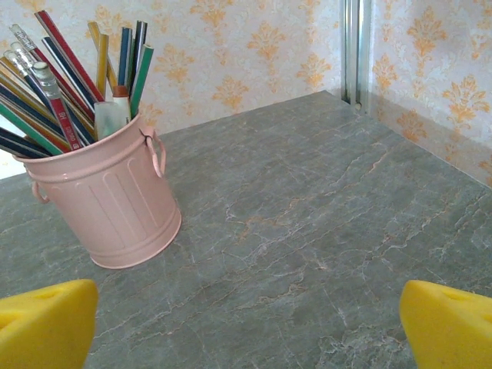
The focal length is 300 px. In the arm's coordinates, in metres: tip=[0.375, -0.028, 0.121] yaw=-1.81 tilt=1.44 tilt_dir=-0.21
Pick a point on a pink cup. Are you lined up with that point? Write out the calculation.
Pink cup: pixel (108, 188)
Going straight down, the gripper lands: below the image
Gap right in the image ≈ -0.109 m
Gap up in the image ≈ 0.121 m
Image right, in the arm's axes = (cos(yaw), sin(yaw)) = (cos(-1.81), sin(-1.81)) = (-0.237, -0.972)
Image up, in the arm's axes = (-sin(yaw), cos(yaw)) = (0.972, -0.237)
Move = gap right · image right + gap up · image up = -0.109 · (-0.237, -0.972) + 0.121 · (0.972, -0.237) = (0.143, 0.077) m
Goal = tip + move = (0.375, -0.028) + (0.143, 0.077) = (0.518, 0.049) m
Length of the move = √(0.143² + 0.077²) = 0.162 m
Lined up (within 0.02 m)? 0.162 ≥ 0.02, so no
